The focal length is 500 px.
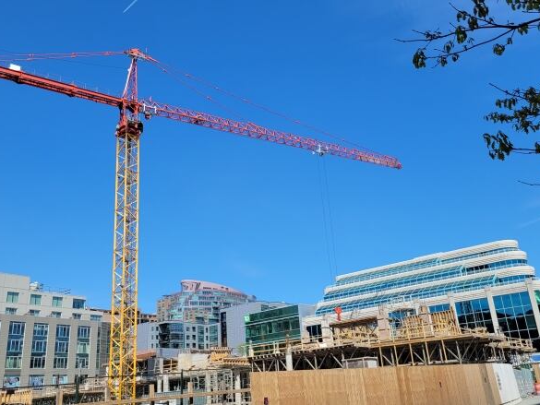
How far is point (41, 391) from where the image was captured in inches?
2125

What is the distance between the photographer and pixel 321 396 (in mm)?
20172

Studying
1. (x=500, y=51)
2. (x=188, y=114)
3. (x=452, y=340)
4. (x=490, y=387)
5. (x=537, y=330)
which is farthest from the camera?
(x=188, y=114)

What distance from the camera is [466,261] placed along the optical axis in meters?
69.8

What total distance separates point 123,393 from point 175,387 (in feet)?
46.1

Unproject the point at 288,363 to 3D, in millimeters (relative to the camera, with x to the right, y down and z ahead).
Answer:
(1287, 11454, 35261)

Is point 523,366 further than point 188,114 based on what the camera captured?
No

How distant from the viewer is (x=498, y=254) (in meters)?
66.5

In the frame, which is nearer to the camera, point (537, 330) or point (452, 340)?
point (452, 340)

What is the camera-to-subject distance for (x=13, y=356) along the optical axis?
75481mm

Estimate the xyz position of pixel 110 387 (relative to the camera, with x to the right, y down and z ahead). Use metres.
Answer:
(-16.34, 18.96, 49.93)

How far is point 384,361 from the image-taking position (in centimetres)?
3749

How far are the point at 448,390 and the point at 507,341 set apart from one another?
24539 mm

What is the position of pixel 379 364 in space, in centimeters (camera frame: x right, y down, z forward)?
(811, 1203, 3715)

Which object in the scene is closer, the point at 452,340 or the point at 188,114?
the point at 452,340

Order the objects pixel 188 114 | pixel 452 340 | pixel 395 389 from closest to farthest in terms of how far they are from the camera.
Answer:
pixel 395 389 → pixel 452 340 → pixel 188 114

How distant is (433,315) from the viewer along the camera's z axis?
4376 centimetres

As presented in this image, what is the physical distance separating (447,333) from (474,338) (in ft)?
6.25

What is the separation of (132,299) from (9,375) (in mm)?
33613

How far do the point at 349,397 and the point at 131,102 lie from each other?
53.9 metres

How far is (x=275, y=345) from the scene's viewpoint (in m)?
41.5

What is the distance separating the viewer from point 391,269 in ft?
263

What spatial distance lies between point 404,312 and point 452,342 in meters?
25.7
